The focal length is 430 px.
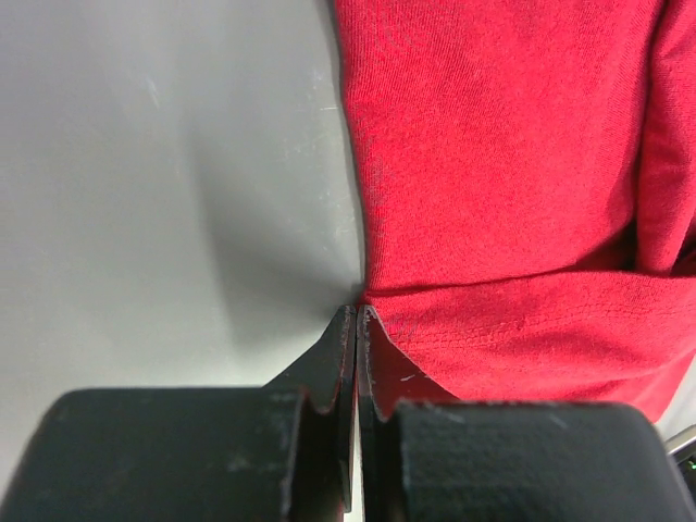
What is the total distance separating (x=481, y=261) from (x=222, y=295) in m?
0.094

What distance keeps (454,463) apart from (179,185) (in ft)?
0.314

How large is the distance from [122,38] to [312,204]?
0.060 meters

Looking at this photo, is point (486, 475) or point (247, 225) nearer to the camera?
point (486, 475)

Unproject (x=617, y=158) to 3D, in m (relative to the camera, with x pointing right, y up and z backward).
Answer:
(0.103, 0.040, -0.164)

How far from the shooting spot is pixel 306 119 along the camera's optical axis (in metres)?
0.110

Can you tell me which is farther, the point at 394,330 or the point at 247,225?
the point at 394,330

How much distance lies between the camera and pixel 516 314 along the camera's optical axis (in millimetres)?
173

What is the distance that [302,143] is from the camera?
0.113m

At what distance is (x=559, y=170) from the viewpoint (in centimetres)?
15.2

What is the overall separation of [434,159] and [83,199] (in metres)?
0.094

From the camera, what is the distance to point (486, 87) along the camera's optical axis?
0.123 m

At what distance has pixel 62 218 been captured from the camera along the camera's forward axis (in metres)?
0.097

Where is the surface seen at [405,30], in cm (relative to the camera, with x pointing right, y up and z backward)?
(1.3, 5.7, -10.4)

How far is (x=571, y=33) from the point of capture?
4.98 inches

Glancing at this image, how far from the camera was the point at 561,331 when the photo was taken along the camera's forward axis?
7.22 inches

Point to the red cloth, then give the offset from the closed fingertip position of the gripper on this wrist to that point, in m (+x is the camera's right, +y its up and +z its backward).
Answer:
[500,163], offset (0.048, 0.052, 0.009)

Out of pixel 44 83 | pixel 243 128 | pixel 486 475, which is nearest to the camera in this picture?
pixel 486 475
